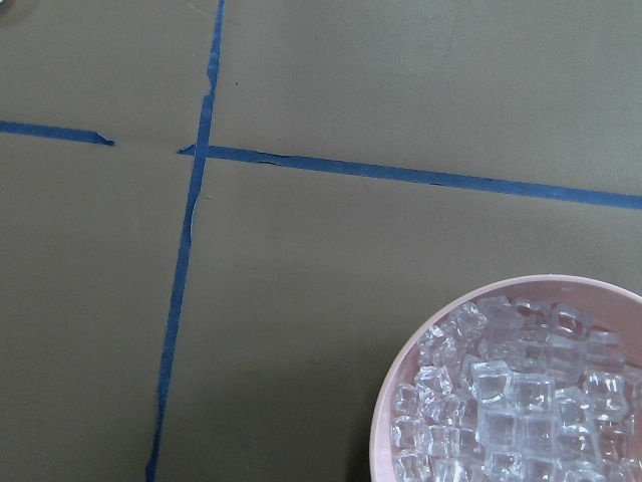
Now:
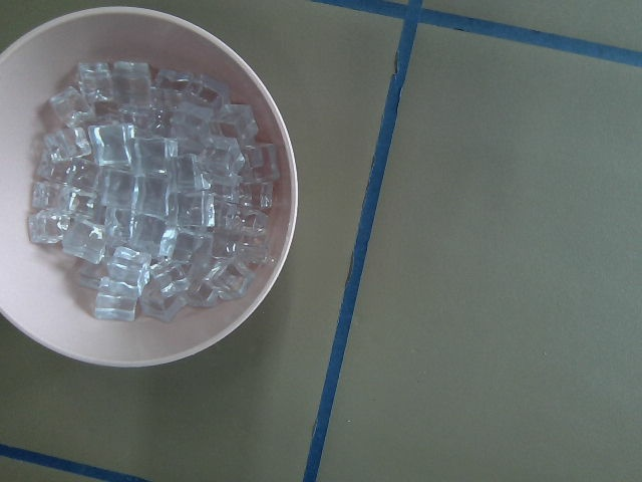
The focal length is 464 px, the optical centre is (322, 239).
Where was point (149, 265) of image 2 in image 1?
out of view
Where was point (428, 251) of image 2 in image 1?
out of view
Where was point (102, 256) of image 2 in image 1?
out of view
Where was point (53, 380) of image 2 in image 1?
out of view
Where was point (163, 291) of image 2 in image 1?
out of view
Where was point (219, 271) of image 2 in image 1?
out of view
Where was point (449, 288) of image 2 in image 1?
out of view
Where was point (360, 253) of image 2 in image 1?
out of view
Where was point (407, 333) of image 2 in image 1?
out of view
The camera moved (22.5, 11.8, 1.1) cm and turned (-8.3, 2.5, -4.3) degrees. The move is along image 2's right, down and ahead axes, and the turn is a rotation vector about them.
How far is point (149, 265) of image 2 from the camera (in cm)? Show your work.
Match in image 1: out of view, so can't triangulate
Depth by eye ≈ 30.9 cm
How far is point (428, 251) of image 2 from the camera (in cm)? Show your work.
Match in image 1: out of view, so can't triangulate
Depth by eye ≈ 35.2 cm
